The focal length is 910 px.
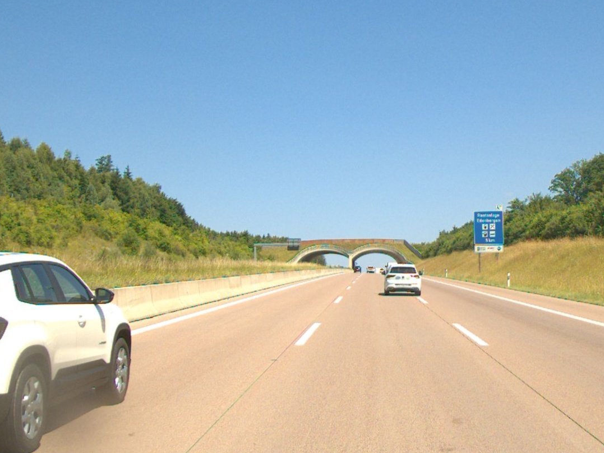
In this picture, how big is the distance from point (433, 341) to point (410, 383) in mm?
6131

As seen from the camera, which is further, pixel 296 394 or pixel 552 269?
pixel 552 269

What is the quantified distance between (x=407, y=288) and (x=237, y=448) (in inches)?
1329

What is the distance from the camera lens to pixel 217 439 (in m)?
7.82

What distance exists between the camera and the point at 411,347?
16.0m

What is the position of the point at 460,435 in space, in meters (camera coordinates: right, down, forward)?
(1.40, 1.76, 7.89)

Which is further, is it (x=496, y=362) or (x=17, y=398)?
(x=496, y=362)

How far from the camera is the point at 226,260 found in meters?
44.8

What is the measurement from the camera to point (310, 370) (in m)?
12.7

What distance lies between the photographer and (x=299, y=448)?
7359mm

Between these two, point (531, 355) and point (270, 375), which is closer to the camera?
point (270, 375)

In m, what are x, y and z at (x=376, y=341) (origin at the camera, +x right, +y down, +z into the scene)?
(1.42, 2.11, 17.30)

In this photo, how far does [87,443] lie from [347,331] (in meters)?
12.4

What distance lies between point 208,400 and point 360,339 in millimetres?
8000

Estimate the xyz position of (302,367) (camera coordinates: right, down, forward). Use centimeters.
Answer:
(1, 194, 1304)

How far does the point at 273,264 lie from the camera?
2335 inches

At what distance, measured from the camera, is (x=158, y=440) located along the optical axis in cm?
777

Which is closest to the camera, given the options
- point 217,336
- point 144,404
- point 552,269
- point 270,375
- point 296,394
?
point 144,404

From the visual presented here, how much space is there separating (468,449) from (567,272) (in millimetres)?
53875

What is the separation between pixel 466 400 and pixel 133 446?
4099 millimetres

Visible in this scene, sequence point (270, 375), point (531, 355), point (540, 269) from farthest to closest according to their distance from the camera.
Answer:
point (540, 269) → point (531, 355) → point (270, 375)

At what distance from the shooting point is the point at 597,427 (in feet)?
26.9

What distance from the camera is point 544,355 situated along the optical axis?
1464 cm
